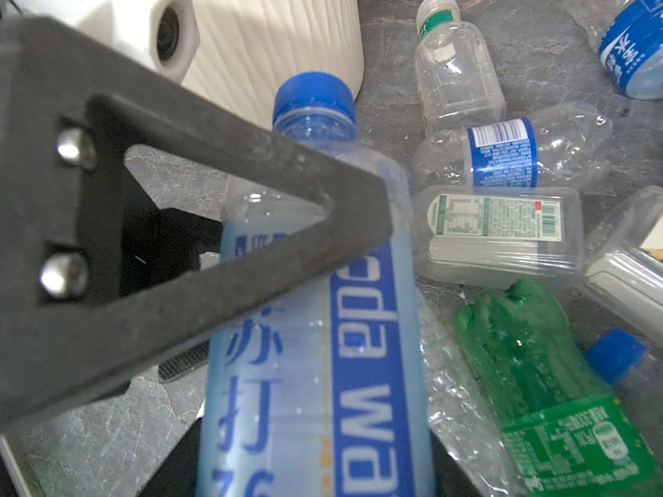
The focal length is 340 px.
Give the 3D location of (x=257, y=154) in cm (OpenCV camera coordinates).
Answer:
(-1.6, -1.8, 7.0)

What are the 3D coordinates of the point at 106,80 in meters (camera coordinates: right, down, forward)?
(-0.040, -0.028, 0.058)

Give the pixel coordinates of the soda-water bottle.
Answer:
[345,357]

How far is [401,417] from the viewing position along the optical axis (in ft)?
0.237

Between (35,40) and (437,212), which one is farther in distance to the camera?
(437,212)

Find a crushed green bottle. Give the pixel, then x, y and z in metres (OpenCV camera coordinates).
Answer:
(546, 383), at (0.112, 0.066, 0.188)

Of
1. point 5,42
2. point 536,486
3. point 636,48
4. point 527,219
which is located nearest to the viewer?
point 5,42

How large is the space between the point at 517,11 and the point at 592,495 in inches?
15.84

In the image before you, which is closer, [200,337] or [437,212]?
[200,337]

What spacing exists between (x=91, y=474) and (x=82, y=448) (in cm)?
2.5

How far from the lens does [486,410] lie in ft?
0.783

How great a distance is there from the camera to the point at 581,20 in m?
0.311

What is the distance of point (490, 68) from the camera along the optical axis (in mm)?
280

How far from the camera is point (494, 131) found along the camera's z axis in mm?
254

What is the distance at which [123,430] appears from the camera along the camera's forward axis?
29.8 centimetres

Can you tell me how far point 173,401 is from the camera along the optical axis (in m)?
0.297

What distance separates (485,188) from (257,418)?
0.220 meters

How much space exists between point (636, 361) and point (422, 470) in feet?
0.647

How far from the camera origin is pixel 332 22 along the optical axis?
0.288 metres
